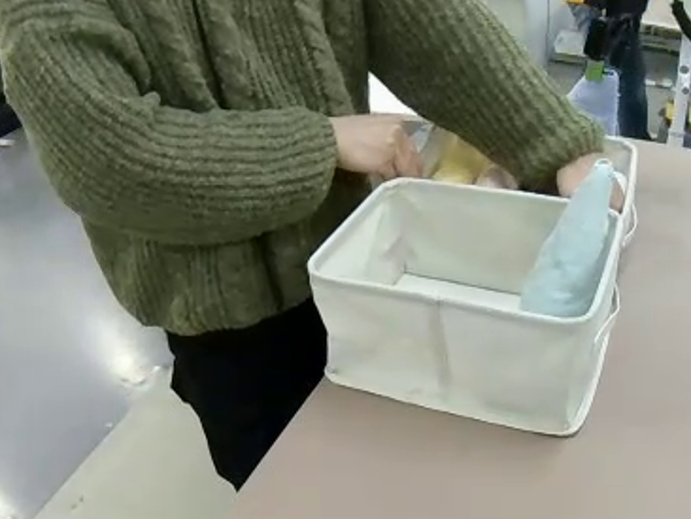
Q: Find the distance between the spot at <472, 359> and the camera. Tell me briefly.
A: Maybe 0.615 m.
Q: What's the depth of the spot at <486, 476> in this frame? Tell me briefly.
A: It's roughly 0.594 m from the lens.
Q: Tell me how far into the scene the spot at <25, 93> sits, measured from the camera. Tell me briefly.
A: 0.565 m.
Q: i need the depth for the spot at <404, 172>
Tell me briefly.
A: About 0.823 m.
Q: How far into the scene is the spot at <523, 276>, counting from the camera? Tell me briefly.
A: I'd estimate 0.793 m.
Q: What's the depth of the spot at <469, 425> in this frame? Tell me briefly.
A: I'd say 0.646 m.
